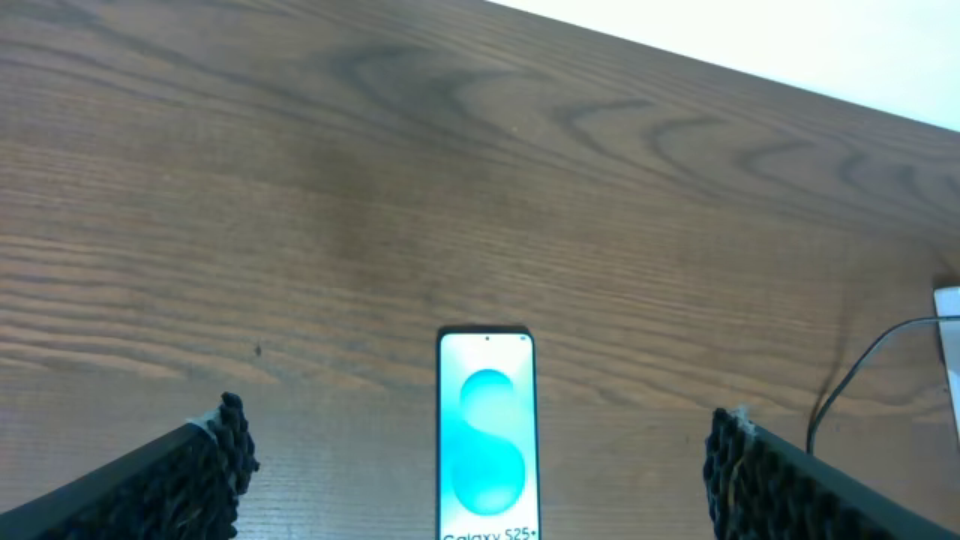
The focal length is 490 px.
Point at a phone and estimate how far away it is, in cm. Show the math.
Location: (488, 447)
Edges: (438, 432), (537, 432)
Apparent size = 537 - 438 = 99 px
Real size ≈ 7.3 cm
Distance from the camera = focal length × real size / apparent size = 490 × 7.3 / 99 = 36.1 cm
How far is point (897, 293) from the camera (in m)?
0.510
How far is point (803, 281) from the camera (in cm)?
47.7
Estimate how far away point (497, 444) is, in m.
0.352
